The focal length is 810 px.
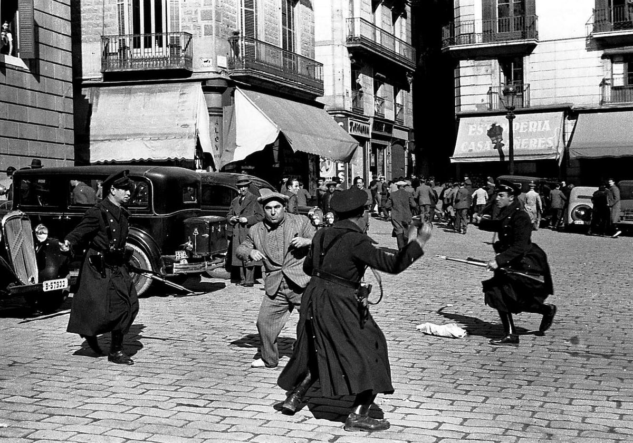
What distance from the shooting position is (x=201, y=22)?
882 inches

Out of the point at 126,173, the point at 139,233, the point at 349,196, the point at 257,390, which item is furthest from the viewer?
the point at 139,233

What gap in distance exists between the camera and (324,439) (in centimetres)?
500

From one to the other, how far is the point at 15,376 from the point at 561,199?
22.3 metres

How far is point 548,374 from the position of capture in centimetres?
677

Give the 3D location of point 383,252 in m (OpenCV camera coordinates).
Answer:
(0.42, 0.19, 5.08)

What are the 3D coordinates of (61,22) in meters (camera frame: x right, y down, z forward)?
(-6.23, -4.87, 19.73)

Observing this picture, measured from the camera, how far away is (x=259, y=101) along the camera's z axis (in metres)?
23.2

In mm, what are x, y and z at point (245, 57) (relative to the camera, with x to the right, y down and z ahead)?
(-2038, -4720, 23156)

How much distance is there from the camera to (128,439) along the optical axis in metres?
5.00

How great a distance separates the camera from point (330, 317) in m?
5.16

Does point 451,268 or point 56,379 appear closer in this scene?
point 56,379

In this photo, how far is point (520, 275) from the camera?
7.96 metres

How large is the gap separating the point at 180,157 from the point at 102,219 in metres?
14.4

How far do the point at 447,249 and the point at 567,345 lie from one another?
38.1ft

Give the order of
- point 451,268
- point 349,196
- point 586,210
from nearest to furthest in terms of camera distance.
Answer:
1. point 349,196
2. point 451,268
3. point 586,210

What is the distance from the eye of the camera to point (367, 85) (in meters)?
34.9

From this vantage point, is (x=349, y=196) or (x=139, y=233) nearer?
(x=349, y=196)

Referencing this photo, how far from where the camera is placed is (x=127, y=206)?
11.6m

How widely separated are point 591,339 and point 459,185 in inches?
726

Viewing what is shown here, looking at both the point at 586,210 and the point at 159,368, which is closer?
the point at 159,368

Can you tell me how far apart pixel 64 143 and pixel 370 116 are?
1752cm

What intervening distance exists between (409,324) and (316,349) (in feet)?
13.9
